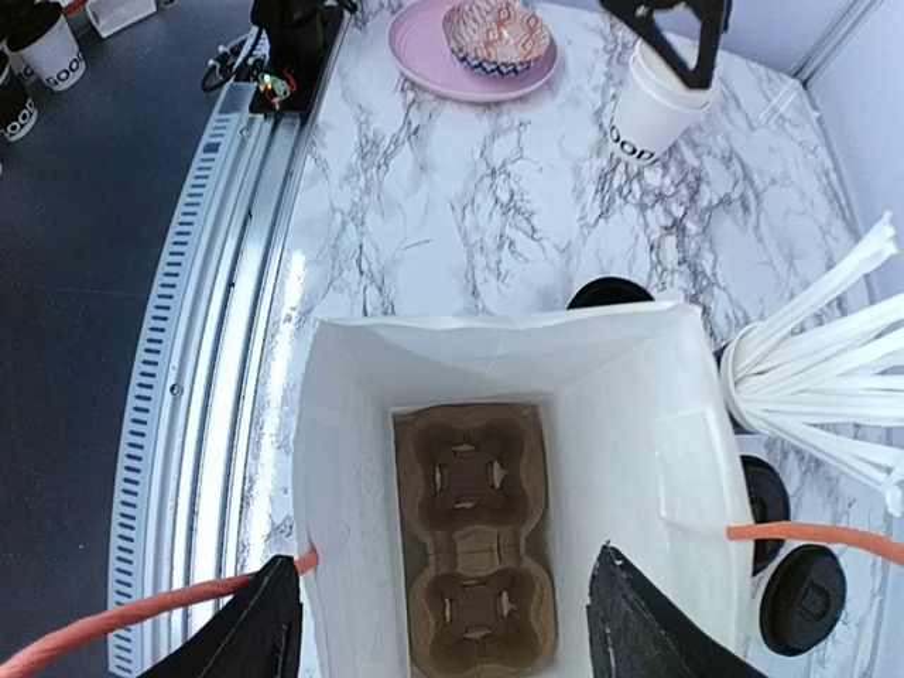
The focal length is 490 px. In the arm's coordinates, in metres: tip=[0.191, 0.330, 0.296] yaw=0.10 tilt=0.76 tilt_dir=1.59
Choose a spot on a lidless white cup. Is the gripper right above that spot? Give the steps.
Lidless white cup: at (651, 119)
Where the gripper would land: (414, 514)
Error right in the picture: about 0.218 m
Error up in the picture: about 0.335 m
Picture right, in the arm's axes = (cos(yaw), sin(yaw)) = (cos(0.10), sin(0.10)) = (0.995, 0.100)
Picture up, in the arm's axes = (-sin(yaw), cos(yaw)) = (-0.100, 0.995)
Move = error right * picture right + error up * picture up = 0.218 * (0.995, 0.100) + 0.335 * (-0.100, 0.995) = (0.183, 0.355) m
Goal = tip + move = (0.191, 0.330) + (0.183, 0.355) = (0.374, 0.685) m
Distance to move = sqrt(0.183^2 + 0.355^2) = 0.399 m
Lined up (within 0.02 m)? 0.399 >= 0.02, so no
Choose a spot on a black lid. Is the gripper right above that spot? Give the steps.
Black lid: at (801, 608)
Where the gripper would land: (414, 514)
Error right in the picture: about 0.271 m
Error up in the picture: about -0.094 m
Picture right, in the arm's axes = (cos(yaw), sin(yaw)) = (cos(0.10), sin(0.10)) = (0.995, 0.100)
Picture up, in the arm's axes = (-sin(yaw), cos(yaw)) = (-0.100, 0.995)
Move = error right * picture right + error up * picture up = 0.271 * (0.995, 0.100) + (-0.094) * (-0.100, 0.995) = (0.279, -0.066) m
Goal = tip + move = (0.191, 0.330) + (0.279, -0.066) = (0.470, 0.264) m
Distance to move = sqrt(0.279^2 + (-0.066)^2) = 0.287 m
Lined up (within 0.02 m)? 0.287 >= 0.02, so no
